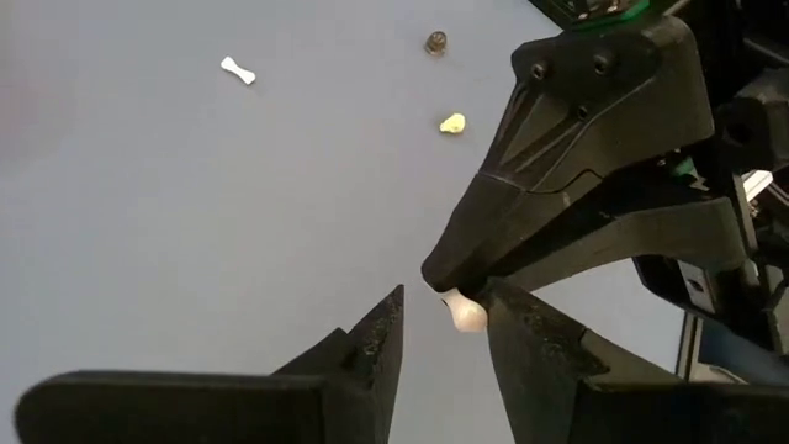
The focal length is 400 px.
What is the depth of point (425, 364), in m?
0.267
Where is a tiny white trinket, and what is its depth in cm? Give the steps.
Pixel: (465, 312)
Edge pixels: (455, 288), (476, 331)
Size in pixels = sqrt((476 - 455)**2 + (331 - 288)**2) = 48 px
Actual size ~ 1.3 cm
Depth = focal length * actual size / size in pixels = 400 * 1.3 / 48 = 10.8 cm
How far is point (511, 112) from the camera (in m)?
0.126
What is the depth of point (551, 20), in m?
0.478
